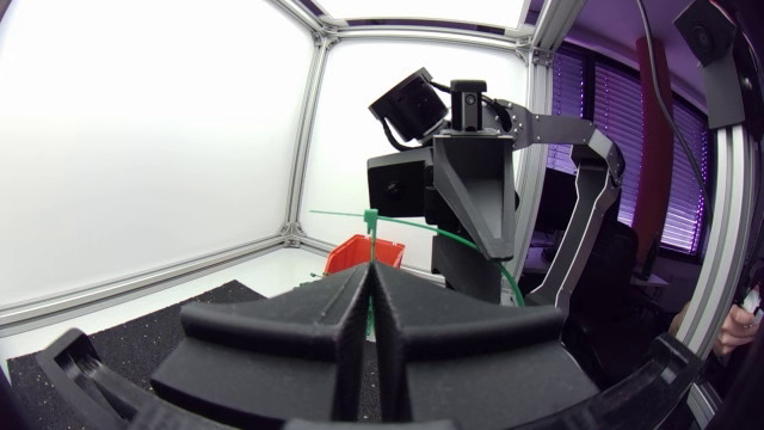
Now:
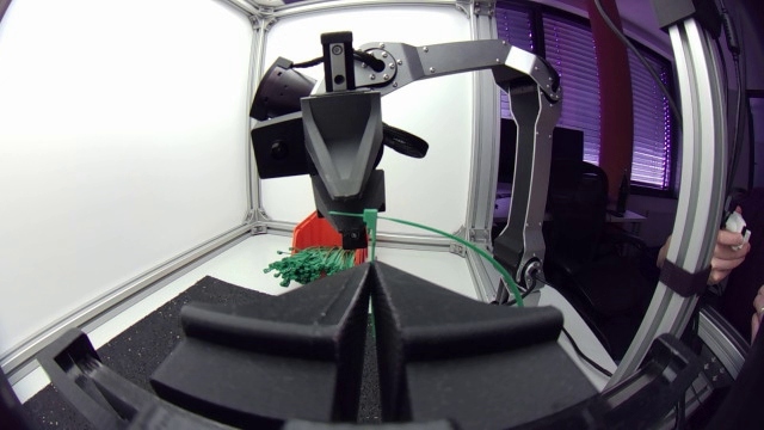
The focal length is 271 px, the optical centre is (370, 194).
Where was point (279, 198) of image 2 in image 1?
[319, 216]
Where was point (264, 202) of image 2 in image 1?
[302, 217]
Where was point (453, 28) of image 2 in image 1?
[510, 73]
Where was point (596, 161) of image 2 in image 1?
[629, 220]
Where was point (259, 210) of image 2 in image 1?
[296, 224]
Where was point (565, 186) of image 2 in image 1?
[596, 244]
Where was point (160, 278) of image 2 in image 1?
[186, 272]
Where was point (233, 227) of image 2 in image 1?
[266, 236]
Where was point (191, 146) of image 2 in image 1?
[239, 151]
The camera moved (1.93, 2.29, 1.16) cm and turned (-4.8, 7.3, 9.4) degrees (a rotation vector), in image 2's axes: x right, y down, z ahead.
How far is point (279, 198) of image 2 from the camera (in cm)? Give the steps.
In image 1: (319, 216)
Lens distortion: small
Without the rotation = (319, 216) rotated by (4.8, -7.3, -9.4) degrees = (285, 205)
Shift in y = 205 − 198 = 7 px, too small to triangulate
Depth by eye ≈ 88.5 cm
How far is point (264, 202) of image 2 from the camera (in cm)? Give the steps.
In image 1: (302, 217)
Lens distortion: small
Without the rotation = (302, 217) rotated by (4.8, -7.3, -9.4) degrees = (268, 209)
Shift in y = 209 − 202 = 7 px, too small to triangulate
Depth by eye ≈ 90.0 cm
